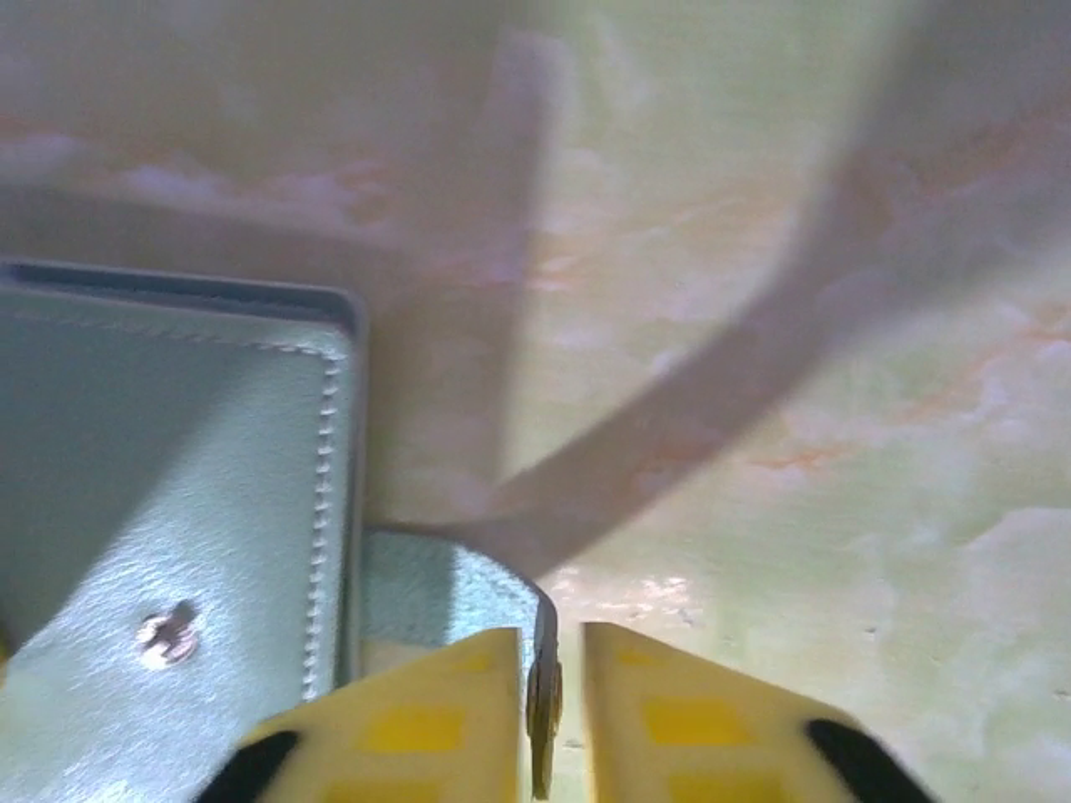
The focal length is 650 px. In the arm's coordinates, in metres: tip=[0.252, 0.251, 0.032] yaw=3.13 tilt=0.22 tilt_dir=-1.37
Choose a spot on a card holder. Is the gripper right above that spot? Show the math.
Card holder: at (179, 414)
Going straight down, the gripper lands at: (557, 580)
Gap right in the picture ≈ -0.052 m
Gap up in the picture ≈ 0.035 m
Picture right, in the arm's axes = (cos(yaw), sin(yaw)) = (cos(3.13), sin(3.13)) = (-1.000, 0.012)
Picture up, in the arm's axes = (-sin(yaw), cos(yaw)) = (-0.012, -1.000)
Move = gap right · picture right + gap up · picture up = -0.052 · (-1.000, 0.012) + 0.035 · (-0.012, -1.000) = (0.052, -0.036) m
Target = tip + move = (0.252, 0.251) + (0.052, -0.036) = (0.304, 0.215) m
Length of the move = √(0.052² + (-0.036)²) = 0.063 m
Lined up (within 0.02 m)? 0.063 ≥ 0.02, so no
